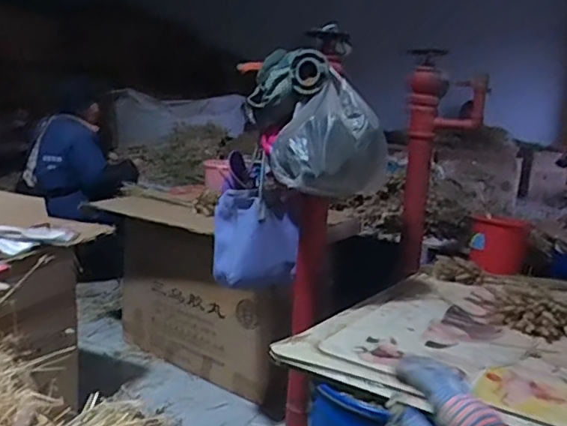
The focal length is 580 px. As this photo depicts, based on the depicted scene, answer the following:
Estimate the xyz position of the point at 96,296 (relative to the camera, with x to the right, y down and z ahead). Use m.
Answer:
(-0.883, 0.395, 2.769)

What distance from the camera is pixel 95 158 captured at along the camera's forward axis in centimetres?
271.7

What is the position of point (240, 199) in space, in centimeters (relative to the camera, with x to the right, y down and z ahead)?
(-11.7, -3.7, 157.5)

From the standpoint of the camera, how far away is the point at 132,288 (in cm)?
227.1

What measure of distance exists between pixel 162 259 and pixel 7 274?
0.763 metres

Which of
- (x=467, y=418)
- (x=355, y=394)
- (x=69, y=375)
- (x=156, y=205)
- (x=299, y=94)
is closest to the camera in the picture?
(x=467, y=418)

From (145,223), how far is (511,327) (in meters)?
1.296

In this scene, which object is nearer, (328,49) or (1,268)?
(1,268)

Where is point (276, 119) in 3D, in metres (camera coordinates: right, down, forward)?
(-0.020, -0.248, 1.557)

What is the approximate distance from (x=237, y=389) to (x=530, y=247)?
3.843 feet

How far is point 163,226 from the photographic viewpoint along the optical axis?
2.061 m

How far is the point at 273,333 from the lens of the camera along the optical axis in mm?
1839

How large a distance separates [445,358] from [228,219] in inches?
26.42

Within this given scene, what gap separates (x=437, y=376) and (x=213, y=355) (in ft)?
5.488

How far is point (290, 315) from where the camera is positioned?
173.9 cm

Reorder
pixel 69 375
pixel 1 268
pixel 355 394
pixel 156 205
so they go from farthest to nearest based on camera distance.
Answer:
1. pixel 156 205
2. pixel 69 375
3. pixel 1 268
4. pixel 355 394

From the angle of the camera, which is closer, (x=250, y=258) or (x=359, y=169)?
(x=359, y=169)

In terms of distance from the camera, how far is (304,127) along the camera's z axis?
141.5cm

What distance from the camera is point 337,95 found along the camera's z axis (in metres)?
1.471

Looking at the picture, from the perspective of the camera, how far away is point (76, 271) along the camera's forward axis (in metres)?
1.707

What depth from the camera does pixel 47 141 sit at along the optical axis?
276.0 cm

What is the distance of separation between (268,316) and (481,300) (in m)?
0.636

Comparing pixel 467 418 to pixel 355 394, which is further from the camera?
pixel 355 394
